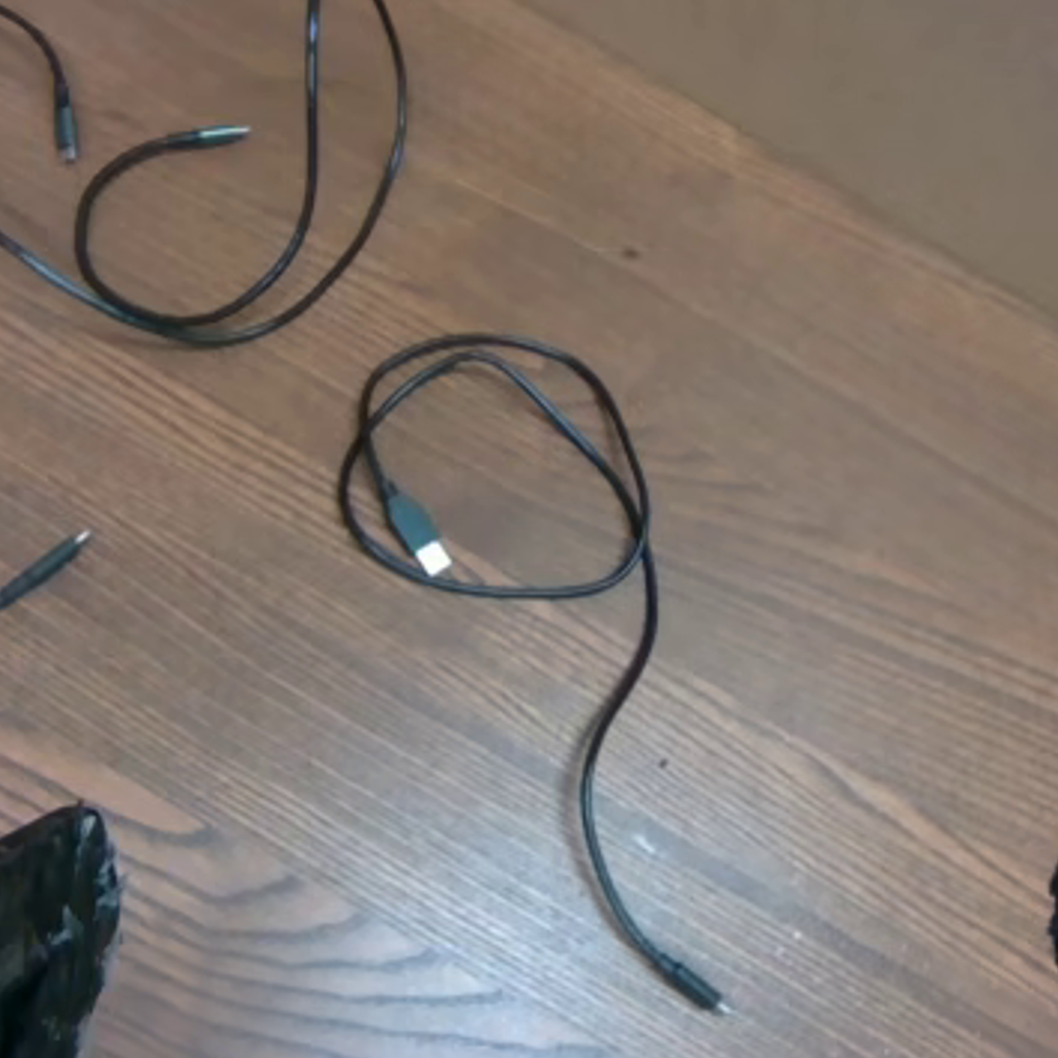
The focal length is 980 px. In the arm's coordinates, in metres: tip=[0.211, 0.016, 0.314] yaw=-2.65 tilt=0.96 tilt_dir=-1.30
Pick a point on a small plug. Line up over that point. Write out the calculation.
Small plug: pixel (407, 515)
Spot straight below the gripper: (340, 982)
Gap right in the image ≈ 0.006 m
Gap up in the image ≈ 0.199 m
Image right, in the arm's axes = (cos(yaw), sin(yaw)) = (cos(-2.65), sin(-2.65)) = (-0.882, -0.472)
Image up, in the arm's axes = (-sin(yaw), cos(yaw)) = (0.472, -0.882)
Move = gap right × image right + gap up × image up = 0.006 × (-0.882, -0.472) + 0.199 × (0.472, -0.882) = (0.089, -0.178) m
Target = tip + move = (0.211, 0.016) + (0.089, -0.178) = (0.300, -0.162) m
Length of the move = √(0.089² + (-0.178)²) = 0.199 m
Lined up before the move (within 0.02 m)? 0.199 ≥ 0.02, so no
